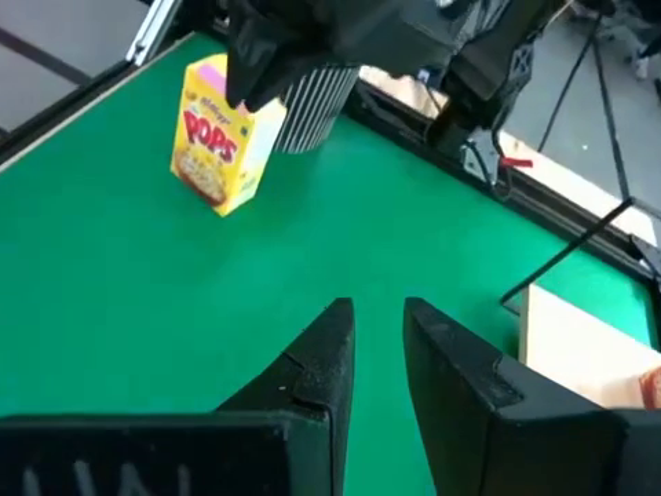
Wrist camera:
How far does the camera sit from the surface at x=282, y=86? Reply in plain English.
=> The camera is 26.9 centimetres from the surface at x=282, y=86.
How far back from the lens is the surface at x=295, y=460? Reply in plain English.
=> Approximately 3.9 centimetres.
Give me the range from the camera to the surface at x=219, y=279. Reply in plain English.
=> It's about 38.8 centimetres away.
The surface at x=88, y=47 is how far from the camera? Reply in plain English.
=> 166.4 centimetres or so.
